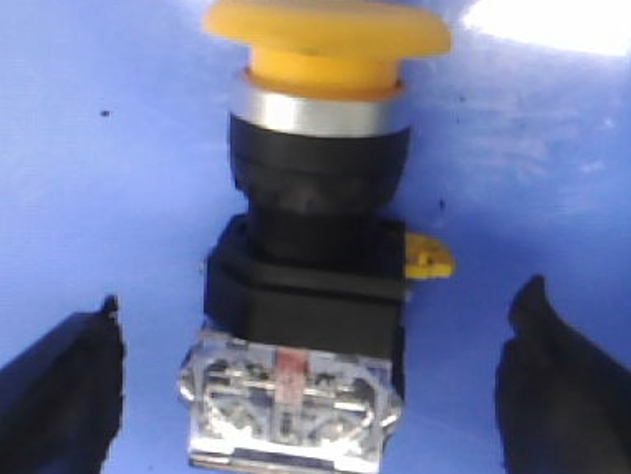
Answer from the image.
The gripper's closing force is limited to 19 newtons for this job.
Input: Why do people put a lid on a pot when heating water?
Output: A lid keeps the heat in, so the water boils faster.
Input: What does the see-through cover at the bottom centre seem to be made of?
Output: It seems to be made of clear plastic.
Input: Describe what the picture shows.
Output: A push-button switch with a yellow top, a black body and a clear-covered base lies on a blue surface, with dark gripper fingers on either side.
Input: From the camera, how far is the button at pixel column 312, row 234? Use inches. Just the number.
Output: 5.1
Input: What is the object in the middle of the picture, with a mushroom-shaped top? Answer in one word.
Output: Button
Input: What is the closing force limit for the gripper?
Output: The closing force limit is 19 newtons.
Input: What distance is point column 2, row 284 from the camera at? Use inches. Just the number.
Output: 6.6
